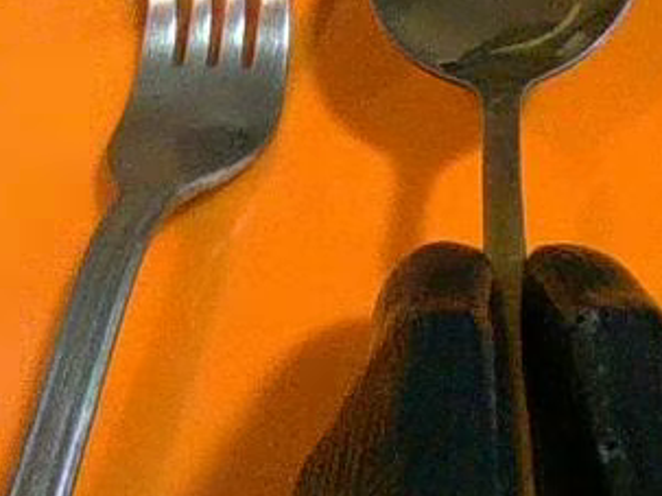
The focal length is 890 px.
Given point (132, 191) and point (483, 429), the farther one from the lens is point (132, 191).
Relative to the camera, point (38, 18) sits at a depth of 14.9 cm.
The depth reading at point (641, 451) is 6.3 cm.
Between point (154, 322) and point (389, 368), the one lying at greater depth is point (154, 322).
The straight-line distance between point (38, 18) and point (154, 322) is 5.8 cm.
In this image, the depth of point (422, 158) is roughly 13.1 cm.
